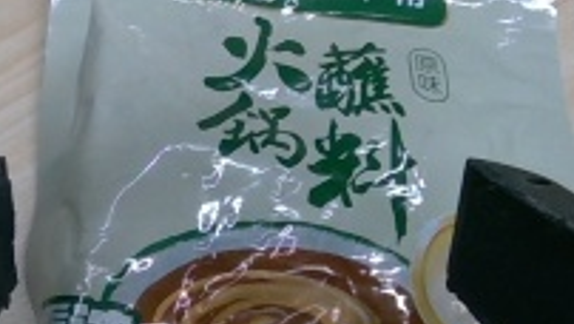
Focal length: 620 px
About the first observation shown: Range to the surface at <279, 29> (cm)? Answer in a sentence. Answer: The surface at <279, 29> sits about 15.7 centimetres away.
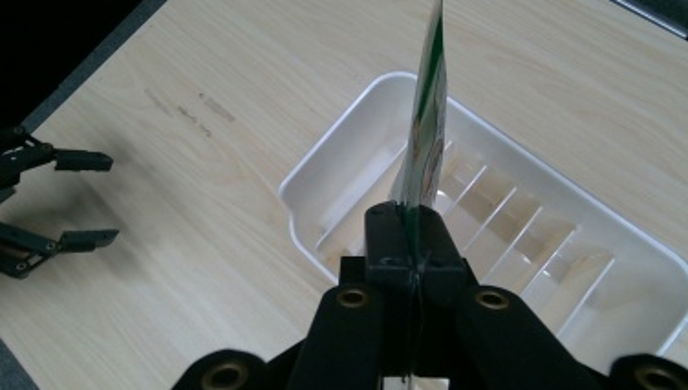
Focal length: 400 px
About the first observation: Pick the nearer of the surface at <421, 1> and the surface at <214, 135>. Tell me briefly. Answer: the surface at <214, 135>
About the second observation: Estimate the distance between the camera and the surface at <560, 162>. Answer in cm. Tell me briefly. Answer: Looks like 33.3 centimetres.
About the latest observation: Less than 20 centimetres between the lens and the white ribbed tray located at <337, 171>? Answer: No
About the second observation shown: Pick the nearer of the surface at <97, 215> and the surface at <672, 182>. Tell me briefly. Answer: The surface at <672, 182>, by the look of it.
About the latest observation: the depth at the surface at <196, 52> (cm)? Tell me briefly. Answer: 42.0 centimetres or so.
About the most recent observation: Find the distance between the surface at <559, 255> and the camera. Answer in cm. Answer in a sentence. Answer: The surface at <559, 255> sits about 30.3 centimetres away.
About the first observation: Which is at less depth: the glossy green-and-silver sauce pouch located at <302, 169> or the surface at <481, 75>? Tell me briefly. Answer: The glossy green-and-silver sauce pouch located at <302, 169>, I think.
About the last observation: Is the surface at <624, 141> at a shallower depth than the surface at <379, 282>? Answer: No
